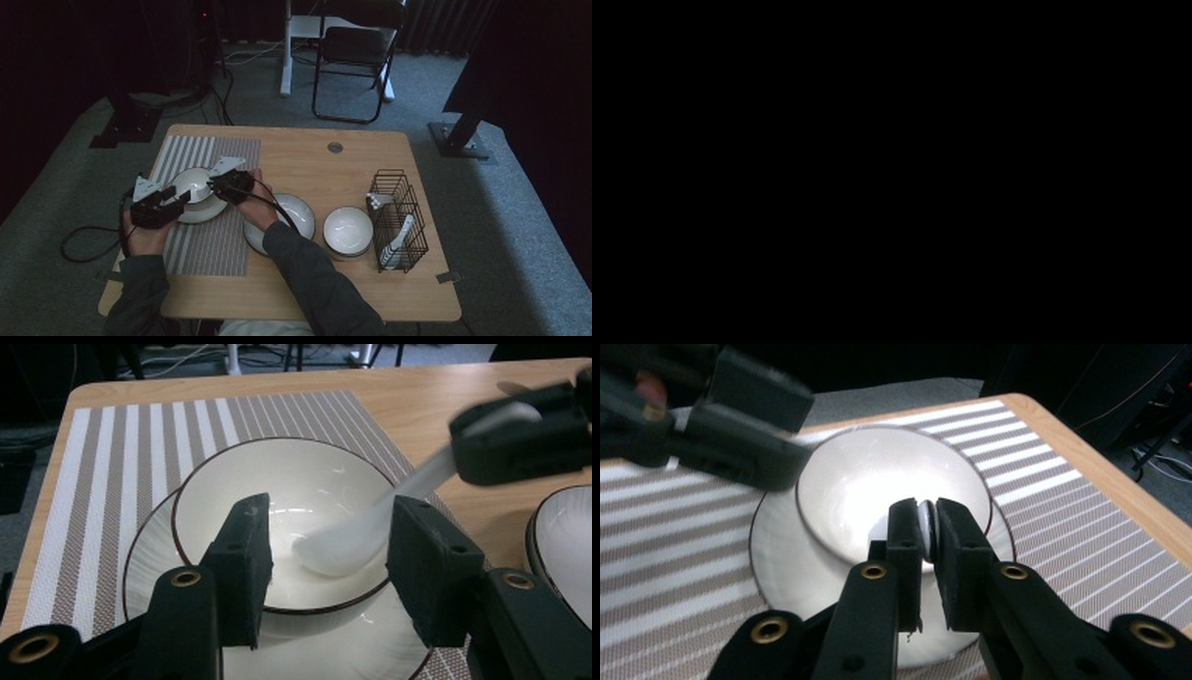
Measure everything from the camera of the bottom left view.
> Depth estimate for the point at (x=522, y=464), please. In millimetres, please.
117 mm.
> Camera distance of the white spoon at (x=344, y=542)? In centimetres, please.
18.9 cm.
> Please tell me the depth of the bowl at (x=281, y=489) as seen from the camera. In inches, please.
8.3 in.
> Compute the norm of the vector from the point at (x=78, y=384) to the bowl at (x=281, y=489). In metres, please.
1.238 m.
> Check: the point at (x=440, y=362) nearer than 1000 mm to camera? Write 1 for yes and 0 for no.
0
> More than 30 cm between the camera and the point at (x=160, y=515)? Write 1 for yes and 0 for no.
0
